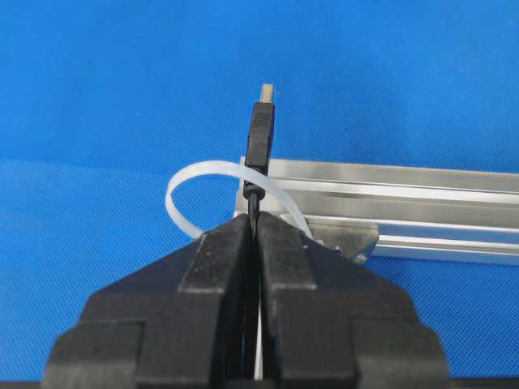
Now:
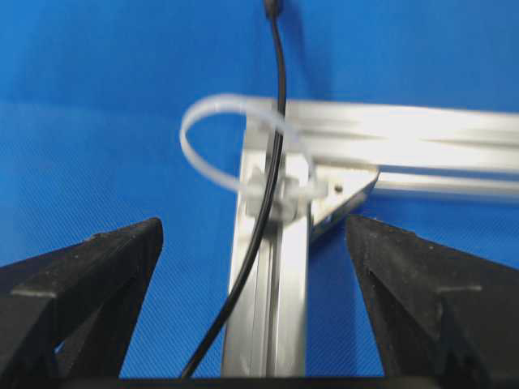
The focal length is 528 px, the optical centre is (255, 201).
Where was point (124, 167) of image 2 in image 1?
[111, 223]
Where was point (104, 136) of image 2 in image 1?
[90, 190]
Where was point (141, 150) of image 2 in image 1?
[129, 205]
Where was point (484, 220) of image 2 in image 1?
[491, 281]
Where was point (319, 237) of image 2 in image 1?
hidden
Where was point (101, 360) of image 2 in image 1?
on the gripper
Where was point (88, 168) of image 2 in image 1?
[73, 225]
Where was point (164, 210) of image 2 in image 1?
hidden
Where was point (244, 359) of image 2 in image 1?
out of view
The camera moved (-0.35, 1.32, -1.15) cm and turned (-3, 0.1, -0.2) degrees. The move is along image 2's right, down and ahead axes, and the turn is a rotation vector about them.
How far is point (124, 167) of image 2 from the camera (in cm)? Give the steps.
Match in image 1: (111, 223)
Lens distortion: small
Without the rotation = (111, 223) rotated by (3, -0.1, 0.2) degrees = (110, 195)
Disparity in y = 195 - 167 = 28 px
Pixels from centre = 195 - 201 = -6 px
Depth = (focal length * move down - pixels from centre * move ahead) / disparity = (528 * 1.32 - (-6) * (-1.15)) / 28 = (696.96 - 6.9) / 28 = 690.06 / 28 = 24.6 cm
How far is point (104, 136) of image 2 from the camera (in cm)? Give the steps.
Match in image 1: (90, 190)
Lens distortion: small
Without the rotation = (90, 190) rotated by (3, -0.1, 0.2) degrees = (89, 162)
Disparity in y = 162 - 136 = 26 px
Pixels from centre = 162 - 201 = -39 px
Depth = (focal length * move down - pixels from centre * move ahead) / disparity = (528 * 1.32 - (-39) * (-1.15)) / 26 = (696.96 - 44.85) / 26 = 652.11 / 26 = 25.1 cm
